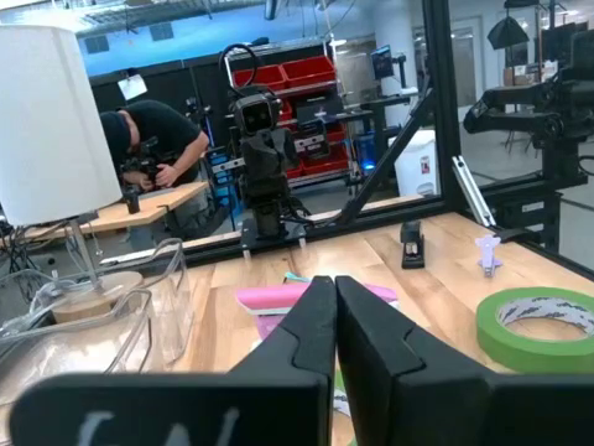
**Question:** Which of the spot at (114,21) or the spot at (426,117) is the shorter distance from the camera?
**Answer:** The spot at (426,117).

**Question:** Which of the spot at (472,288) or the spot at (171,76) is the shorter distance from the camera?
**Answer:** The spot at (472,288).

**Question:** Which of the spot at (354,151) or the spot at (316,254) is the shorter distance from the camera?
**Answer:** The spot at (316,254).

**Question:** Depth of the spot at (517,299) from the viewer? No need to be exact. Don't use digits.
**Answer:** Forty-one centimetres.

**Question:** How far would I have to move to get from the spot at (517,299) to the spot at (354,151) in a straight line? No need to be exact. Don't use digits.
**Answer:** Three hundred ninety-two centimetres.

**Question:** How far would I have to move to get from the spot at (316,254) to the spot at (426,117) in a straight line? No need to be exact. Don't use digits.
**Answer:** Thirty-three centimetres.

